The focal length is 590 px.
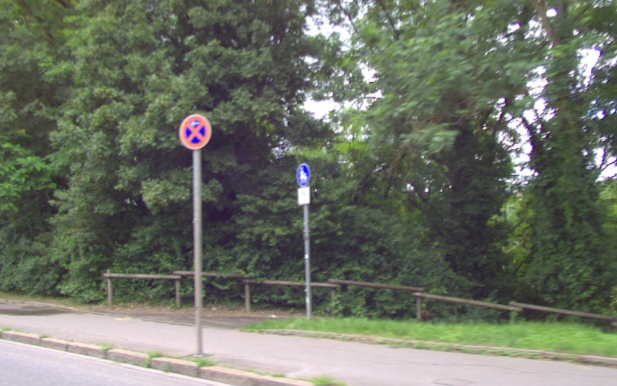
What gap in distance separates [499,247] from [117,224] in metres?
12.5

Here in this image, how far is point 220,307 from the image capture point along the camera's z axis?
45.9 feet

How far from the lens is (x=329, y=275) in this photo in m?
15.4

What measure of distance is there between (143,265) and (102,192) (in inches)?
81.1

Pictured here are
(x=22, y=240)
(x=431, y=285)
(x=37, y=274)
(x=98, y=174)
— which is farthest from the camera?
(x=22, y=240)

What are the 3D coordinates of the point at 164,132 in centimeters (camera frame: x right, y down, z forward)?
(-308, -124, 1263)

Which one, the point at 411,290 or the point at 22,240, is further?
the point at 22,240

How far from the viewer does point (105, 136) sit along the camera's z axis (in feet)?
43.3

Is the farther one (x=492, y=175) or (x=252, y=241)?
(x=492, y=175)

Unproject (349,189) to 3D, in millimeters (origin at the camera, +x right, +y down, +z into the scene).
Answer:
(940, -65, 13844)

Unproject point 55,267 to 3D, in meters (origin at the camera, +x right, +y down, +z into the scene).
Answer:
(-6.33, 1.79, 14.44)

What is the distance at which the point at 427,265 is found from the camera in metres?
14.9

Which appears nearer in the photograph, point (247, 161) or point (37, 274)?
point (247, 161)

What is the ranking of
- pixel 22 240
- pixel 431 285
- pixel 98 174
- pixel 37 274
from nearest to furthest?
pixel 98 174, pixel 431 285, pixel 37 274, pixel 22 240

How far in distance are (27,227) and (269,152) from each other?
25.0 ft

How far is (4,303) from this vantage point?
16437 millimetres

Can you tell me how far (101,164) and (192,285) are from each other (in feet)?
11.2

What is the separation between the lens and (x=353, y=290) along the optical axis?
14142 mm

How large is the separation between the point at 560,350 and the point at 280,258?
839cm

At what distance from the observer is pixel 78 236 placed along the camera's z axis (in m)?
13.9

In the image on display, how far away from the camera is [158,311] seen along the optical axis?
44.8 feet

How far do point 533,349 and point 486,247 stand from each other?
13.4 metres

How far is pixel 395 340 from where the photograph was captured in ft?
27.0
